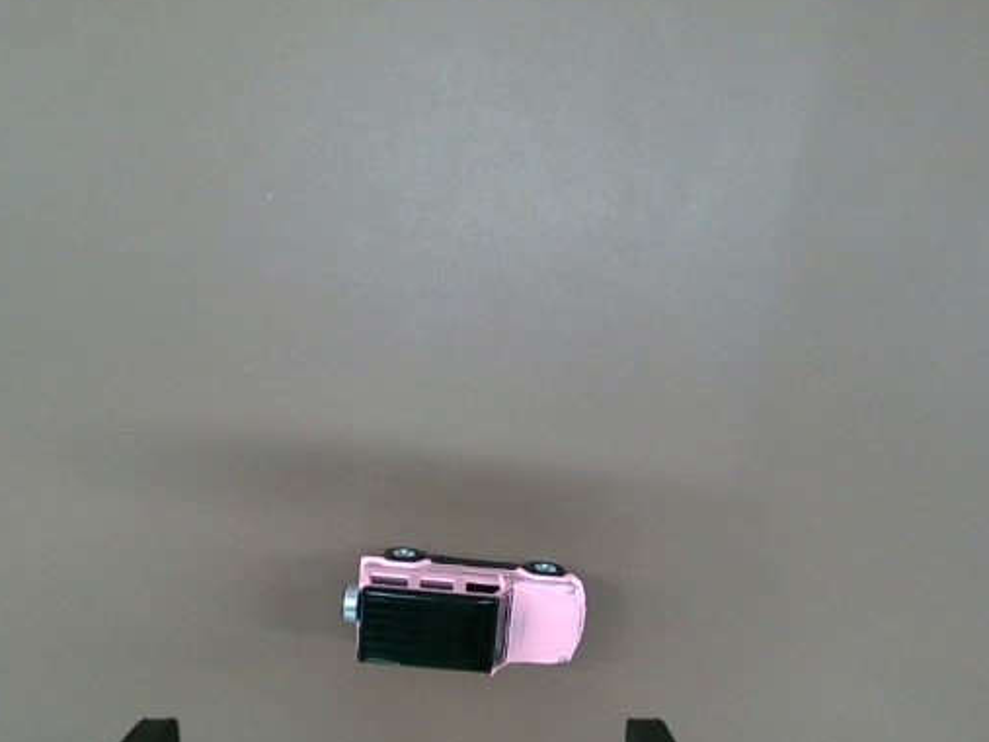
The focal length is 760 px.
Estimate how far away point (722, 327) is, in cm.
40.6
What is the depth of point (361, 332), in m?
0.412
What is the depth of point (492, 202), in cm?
39.7
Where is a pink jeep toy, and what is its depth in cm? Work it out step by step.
Pixel: (428, 610)
Edge pixels: (343, 600), (584, 622)
Size in the image = √((584 − 343)² + (622 − 600)²) = 242 px
Physical size ≈ 13.1 cm
Depth = focal length × physical size / size in the image = 760 × 13.1 / 242 = 41.1 cm
